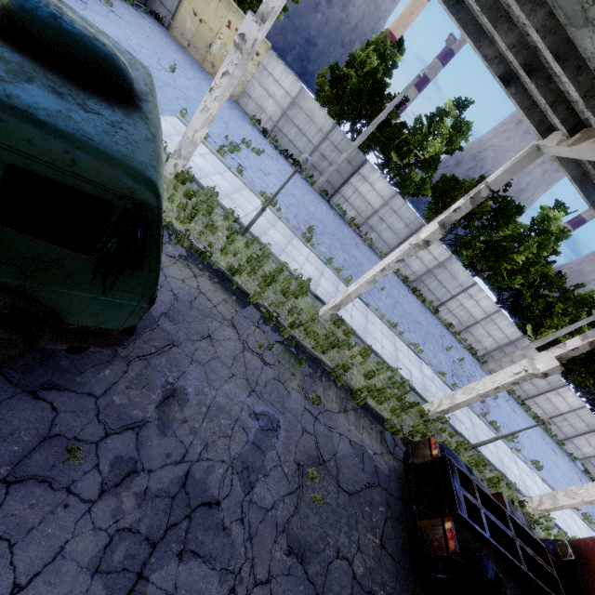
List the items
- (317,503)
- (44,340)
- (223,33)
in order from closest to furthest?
(44,340), (317,503), (223,33)

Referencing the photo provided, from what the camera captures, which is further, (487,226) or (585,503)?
(487,226)

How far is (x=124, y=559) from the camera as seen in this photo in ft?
12.5

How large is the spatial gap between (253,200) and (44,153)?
1117cm

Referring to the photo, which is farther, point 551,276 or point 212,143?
point 551,276

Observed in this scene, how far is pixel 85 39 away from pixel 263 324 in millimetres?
6563

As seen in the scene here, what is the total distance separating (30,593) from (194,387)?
10.3ft

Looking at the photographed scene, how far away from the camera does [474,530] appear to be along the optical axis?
22.1 feet

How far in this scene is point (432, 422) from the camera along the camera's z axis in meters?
11.4

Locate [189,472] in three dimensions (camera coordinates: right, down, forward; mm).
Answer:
(-1786, 2890, 4906)

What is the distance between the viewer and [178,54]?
58.4 feet

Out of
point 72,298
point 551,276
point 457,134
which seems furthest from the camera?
point 551,276

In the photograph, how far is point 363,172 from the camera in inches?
803

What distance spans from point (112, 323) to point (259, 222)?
8.92 metres

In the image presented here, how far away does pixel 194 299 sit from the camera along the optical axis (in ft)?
23.7

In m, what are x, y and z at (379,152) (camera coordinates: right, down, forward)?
(6.29, -11.06, 22.75)

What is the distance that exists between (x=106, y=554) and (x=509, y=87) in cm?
1122

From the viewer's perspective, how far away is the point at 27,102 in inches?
82.0

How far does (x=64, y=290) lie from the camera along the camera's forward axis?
10.4ft

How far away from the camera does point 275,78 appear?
19.0 m

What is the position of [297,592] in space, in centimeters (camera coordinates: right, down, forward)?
(-1, 492, 496)

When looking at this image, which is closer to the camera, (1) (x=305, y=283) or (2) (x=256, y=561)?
(2) (x=256, y=561)

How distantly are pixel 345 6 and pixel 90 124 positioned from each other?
89.0 metres
